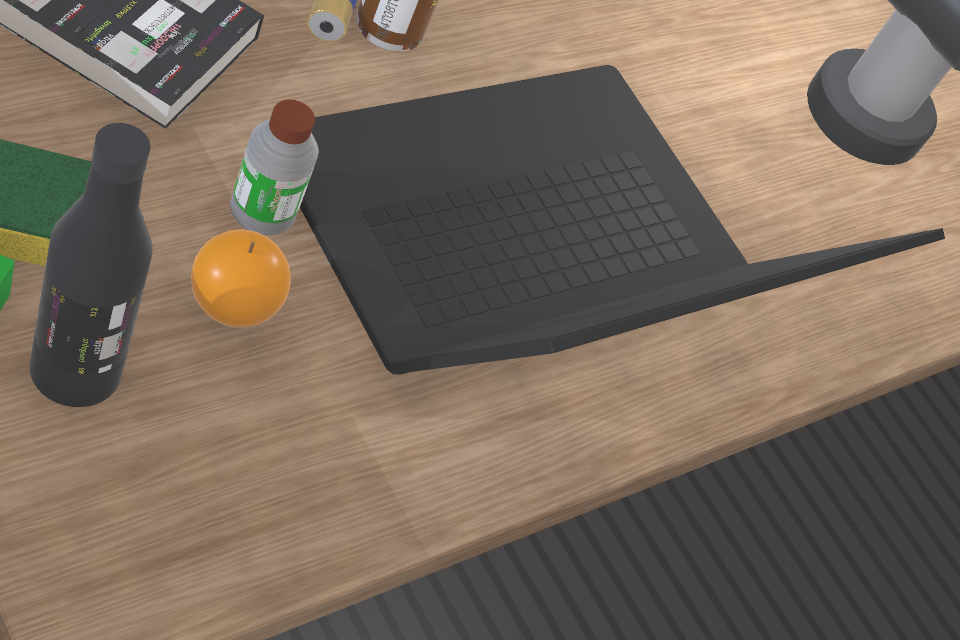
Operator: From where this photo was taken, how far away is the spot at pixel (x=380, y=80)?
Robot: 1.28 m.
Operator: From where this photo was taken, how far away is the spot at pixel (x=55, y=57)?
Robot: 1.18 m.
Operator: From where this photo was taken, how far away is the spot at pixel (x=937, y=74)?
Robot: 1.36 m.
Operator: From where this photo was taken, how far away is the laptop located at (x=526, y=223)?
Robot: 1.22 m.
Operator: From where this photo was taken, how far away is the bottle located at (x=94, y=276)?
Robot: 0.90 m.
Operator: From where this photo was taken, how far away is the spot at pixel (x=545, y=103)?
Robot: 1.31 m.
Operator: Please verify whether the lens is less than 0.9 m from the spot at pixel (x=840, y=331).
Robot: No.
Operator: For this image, determine the depth of the spot at pixel (x=689, y=370).
Robot: 1.20 m.
